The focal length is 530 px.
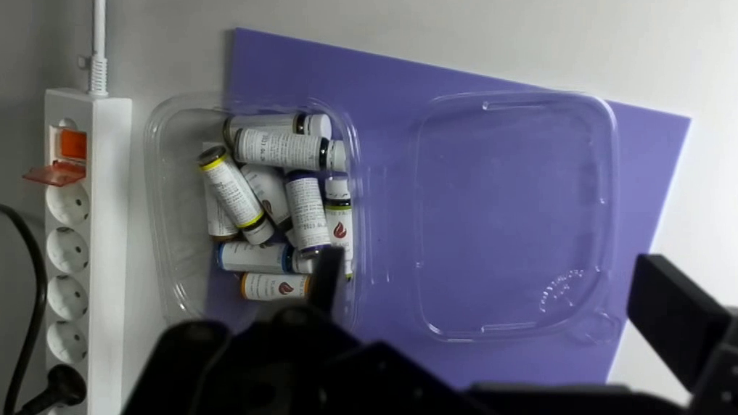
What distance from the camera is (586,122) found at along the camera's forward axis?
357 mm

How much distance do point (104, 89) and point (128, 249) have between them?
14.0 centimetres

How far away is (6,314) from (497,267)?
18.86 inches

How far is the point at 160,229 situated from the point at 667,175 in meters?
0.400

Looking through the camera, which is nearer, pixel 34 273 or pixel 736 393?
pixel 736 393

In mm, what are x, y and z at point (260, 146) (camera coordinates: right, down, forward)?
(-74, -42, 371)

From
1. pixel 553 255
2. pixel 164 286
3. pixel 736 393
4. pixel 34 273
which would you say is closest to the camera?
pixel 736 393

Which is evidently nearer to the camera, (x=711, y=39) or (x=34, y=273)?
(x=711, y=39)

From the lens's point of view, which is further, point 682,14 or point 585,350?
point 585,350

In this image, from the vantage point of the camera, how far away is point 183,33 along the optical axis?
0.421 meters

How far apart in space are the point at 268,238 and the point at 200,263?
84 millimetres

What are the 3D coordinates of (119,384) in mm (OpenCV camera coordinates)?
(-236, 168, 514)

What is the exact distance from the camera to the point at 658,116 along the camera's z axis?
1.131ft

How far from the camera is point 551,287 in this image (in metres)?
0.388

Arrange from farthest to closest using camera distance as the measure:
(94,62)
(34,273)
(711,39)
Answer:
(34,273), (94,62), (711,39)

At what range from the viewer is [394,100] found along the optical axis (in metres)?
0.388

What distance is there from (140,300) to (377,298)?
22.3cm

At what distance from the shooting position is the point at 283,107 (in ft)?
1.347

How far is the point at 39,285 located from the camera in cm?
51.4

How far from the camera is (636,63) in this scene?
13.44 inches

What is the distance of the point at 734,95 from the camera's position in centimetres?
33.1

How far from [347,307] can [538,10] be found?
263mm

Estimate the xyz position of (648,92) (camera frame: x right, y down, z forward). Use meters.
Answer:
(0.184, -0.076, 0.343)
